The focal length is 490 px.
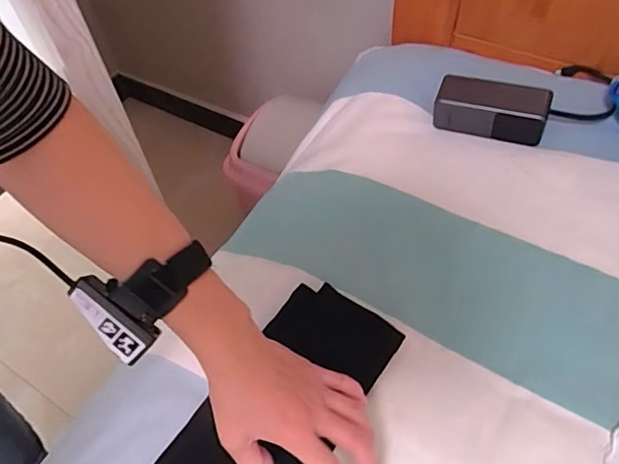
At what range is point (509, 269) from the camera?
0.491 m

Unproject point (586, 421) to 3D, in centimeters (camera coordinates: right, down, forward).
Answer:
(24.2, 16.5, 42.4)

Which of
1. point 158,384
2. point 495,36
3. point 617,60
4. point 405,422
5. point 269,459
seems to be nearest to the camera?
point 269,459

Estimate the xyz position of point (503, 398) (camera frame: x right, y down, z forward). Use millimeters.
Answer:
(178, 152, 444)

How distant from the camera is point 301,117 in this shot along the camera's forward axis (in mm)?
965

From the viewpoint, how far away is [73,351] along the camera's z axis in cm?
112.5

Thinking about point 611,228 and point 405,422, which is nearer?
point 405,422

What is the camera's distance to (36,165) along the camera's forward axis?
29.1cm

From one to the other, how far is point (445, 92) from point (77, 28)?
0.454 meters

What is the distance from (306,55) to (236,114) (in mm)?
351

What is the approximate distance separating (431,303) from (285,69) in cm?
90.9

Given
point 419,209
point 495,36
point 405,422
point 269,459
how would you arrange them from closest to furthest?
point 269,459 < point 405,422 < point 419,209 < point 495,36

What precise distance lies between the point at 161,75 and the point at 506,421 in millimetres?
1397

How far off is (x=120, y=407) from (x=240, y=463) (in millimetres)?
191

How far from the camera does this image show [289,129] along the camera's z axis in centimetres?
96.9

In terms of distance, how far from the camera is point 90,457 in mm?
463

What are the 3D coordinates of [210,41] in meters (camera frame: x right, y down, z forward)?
(-0.276, -0.531, 1.354)

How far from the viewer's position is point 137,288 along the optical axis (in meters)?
0.326

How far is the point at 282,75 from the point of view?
4.144 feet

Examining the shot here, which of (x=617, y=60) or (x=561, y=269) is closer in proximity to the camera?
(x=561, y=269)

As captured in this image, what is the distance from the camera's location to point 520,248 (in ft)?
1.656

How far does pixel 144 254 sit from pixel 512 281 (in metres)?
0.354

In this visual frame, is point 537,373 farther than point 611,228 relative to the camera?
No
